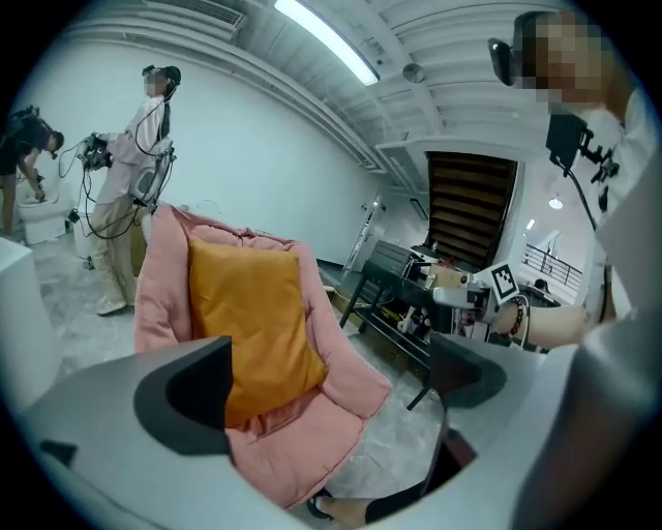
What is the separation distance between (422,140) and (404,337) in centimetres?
244.6

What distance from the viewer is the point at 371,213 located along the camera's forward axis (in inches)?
140.02

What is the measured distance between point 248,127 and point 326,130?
1.180 m

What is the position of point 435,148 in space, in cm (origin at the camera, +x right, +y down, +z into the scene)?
(141.8, -158.7, 165.0)

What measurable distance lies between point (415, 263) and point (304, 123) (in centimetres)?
261.3

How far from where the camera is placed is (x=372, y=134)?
2.181 meters

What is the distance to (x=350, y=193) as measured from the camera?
2996mm

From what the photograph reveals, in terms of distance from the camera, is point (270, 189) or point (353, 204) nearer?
point (270, 189)

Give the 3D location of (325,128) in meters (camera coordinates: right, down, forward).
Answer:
(-0.132, -2.117, 2.022)

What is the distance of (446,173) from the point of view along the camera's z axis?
1.962 m

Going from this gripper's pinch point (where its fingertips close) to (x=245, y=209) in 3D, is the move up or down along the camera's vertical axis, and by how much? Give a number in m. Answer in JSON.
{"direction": "up", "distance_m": 0.805}

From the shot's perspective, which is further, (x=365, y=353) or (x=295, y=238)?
(x=295, y=238)

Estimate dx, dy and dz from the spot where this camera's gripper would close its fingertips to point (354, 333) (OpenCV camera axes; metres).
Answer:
(0.236, 0.790, 1.639)

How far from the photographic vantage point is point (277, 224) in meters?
2.348

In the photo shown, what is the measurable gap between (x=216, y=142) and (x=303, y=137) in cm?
127.0

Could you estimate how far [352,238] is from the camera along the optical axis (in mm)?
3513

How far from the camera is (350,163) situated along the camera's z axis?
2720 millimetres

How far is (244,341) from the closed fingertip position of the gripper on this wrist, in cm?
36.2

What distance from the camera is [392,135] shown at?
1920 millimetres

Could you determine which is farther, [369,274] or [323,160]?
[323,160]

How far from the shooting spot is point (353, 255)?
3.676 m

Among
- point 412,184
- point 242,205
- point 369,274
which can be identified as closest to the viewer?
point 369,274

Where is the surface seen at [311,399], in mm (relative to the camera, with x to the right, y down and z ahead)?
(-75, 468, 433)

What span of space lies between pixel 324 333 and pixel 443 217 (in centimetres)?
307.5

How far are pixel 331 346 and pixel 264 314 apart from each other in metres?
0.278

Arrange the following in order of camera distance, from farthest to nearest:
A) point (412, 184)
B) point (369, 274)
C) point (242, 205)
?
point (412, 184) → point (242, 205) → point (369, 274)

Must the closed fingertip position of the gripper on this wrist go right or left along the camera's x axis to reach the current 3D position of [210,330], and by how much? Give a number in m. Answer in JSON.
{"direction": "left", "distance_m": 0.316}
